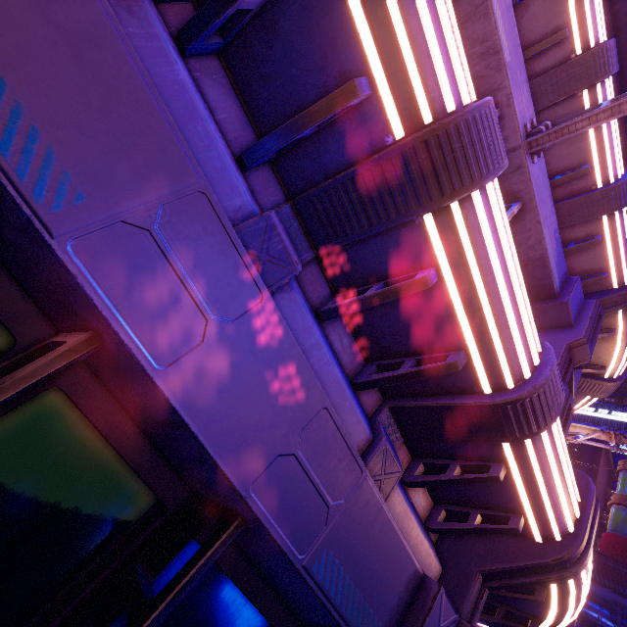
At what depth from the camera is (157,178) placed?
1.29 m

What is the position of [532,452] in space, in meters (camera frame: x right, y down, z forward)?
(1.72, 1.09, 2.46)

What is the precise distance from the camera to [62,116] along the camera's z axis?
3.61 feet

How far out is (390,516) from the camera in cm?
212

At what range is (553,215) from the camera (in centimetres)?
445

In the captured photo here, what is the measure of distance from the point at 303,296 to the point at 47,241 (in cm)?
141

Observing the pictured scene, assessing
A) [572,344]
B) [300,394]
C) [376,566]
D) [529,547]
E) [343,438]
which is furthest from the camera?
[572,344]

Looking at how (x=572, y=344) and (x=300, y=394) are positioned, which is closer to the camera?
(x=300, y=394)

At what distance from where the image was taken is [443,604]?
2250mm

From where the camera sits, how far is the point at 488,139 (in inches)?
68.3

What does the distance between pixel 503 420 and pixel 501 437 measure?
173 millimetres

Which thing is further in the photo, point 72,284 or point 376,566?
point 376,566

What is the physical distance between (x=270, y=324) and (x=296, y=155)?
3.88 feet

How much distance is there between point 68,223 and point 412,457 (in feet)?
10.3

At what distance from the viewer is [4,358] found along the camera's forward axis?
138 centimetres

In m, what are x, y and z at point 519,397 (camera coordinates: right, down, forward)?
(1.44, 0.59, 2.20)

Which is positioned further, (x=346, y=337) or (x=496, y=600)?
(x=496, y=600)

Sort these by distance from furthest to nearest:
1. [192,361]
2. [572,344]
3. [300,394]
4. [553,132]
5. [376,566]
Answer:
[572,344] > [553,132] > [376,566] > [300,394] > [192,361]

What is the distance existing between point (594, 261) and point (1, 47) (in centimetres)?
718

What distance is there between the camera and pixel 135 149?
1240 millimetres

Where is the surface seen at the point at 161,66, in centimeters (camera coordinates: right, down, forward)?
(-76, -124, 157)

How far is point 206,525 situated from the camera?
182 centimetres

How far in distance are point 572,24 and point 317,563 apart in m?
6.62
